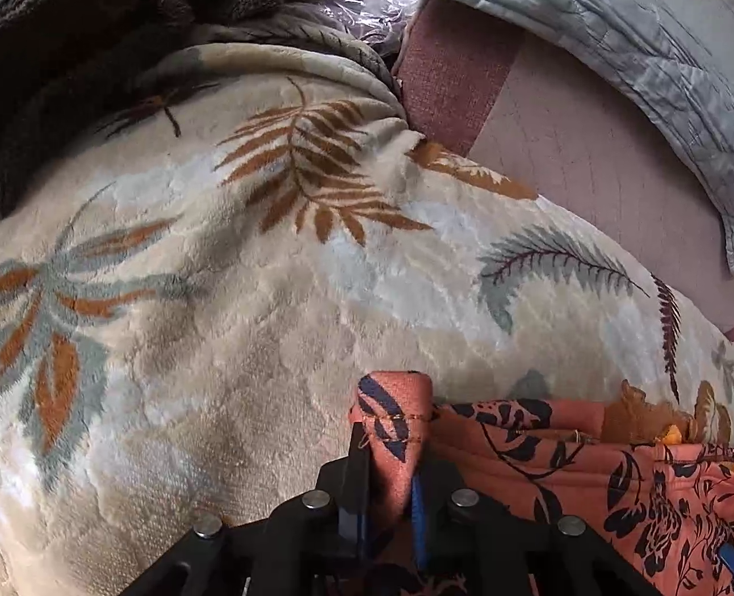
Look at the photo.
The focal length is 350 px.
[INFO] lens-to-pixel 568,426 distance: 15.8 cm
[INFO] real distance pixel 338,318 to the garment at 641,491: 19.5 cm
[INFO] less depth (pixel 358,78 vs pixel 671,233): Pixel 358,78
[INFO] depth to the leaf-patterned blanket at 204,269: 14.9 cm
